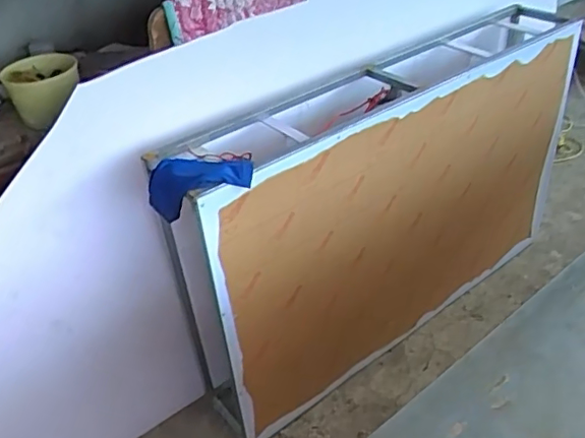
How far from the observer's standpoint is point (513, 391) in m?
0.697

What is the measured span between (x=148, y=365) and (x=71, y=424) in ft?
0.795

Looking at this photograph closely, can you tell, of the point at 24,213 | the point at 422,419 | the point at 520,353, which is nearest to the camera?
the point at 422,419

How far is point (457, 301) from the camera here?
1848mm

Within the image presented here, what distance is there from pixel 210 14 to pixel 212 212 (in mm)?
460

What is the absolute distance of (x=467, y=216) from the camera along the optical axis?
66.22 inches

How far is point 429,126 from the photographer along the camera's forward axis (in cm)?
140.1

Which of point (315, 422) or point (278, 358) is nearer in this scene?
point (278, 358)

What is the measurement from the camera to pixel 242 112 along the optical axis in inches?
50.60

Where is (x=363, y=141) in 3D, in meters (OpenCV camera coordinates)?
(0.152, -0.165, 1.260)

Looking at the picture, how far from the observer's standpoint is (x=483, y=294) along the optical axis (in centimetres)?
188.9

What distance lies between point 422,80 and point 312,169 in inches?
22.39

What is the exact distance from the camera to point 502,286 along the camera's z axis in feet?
6.372

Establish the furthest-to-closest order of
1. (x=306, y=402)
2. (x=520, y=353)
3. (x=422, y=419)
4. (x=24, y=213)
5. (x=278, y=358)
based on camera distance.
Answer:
(x=306, y=402) → (x=278, y=358) → (x=24, y=213) → (x=520, y=353) → (x=422, y=419)

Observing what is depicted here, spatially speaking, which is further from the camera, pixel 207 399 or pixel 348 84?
pixel 207 399

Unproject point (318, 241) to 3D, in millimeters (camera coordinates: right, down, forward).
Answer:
(60, 50, 1330)

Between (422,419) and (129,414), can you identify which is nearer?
(422,419)

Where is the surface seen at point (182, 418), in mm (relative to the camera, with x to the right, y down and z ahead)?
(-295, 535, 1580)

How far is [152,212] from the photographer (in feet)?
4.000

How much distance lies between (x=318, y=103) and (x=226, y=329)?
0.563 metres

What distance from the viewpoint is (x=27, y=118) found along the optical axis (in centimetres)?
129.0

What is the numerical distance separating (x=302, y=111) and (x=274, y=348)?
55.1cm

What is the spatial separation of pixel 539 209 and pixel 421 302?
2.106ft
